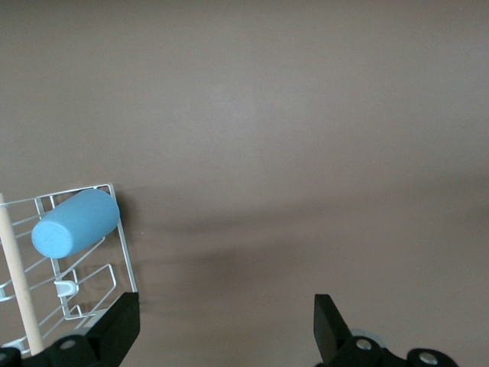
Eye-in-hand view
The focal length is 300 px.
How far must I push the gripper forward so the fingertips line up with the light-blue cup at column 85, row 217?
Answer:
9 inches
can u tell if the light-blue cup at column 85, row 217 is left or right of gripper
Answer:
Left
